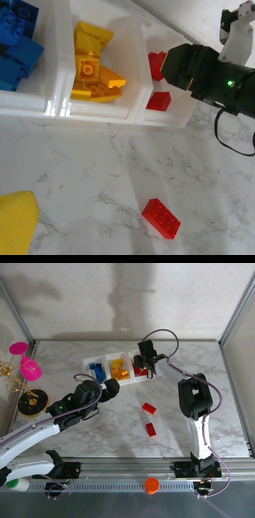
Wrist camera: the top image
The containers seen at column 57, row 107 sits 22.9 centimeters from the gripper's fingertips.
